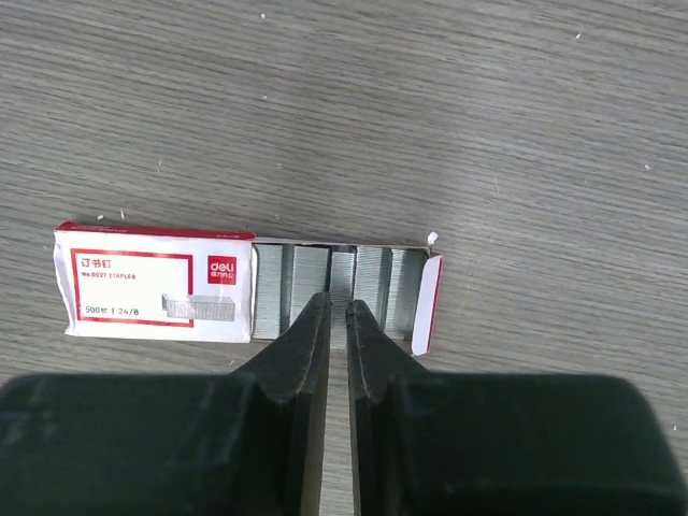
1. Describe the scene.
An open red and white box of staples lies on a grey wood-grain surface, with strips of silvery staples showing in its tray. Two dark gripper fingers reach in from the bottom edge, their tips over the tray. Small white specks are scattered on the surface.
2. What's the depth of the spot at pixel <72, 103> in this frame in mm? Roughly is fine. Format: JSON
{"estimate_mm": 145}
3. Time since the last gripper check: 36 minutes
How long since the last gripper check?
36 minutes
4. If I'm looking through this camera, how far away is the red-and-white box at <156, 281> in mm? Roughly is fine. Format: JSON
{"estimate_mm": 147}
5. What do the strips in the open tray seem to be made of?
They seem to be made of silvery metal.
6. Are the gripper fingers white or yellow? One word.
Black
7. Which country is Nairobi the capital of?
Kenya
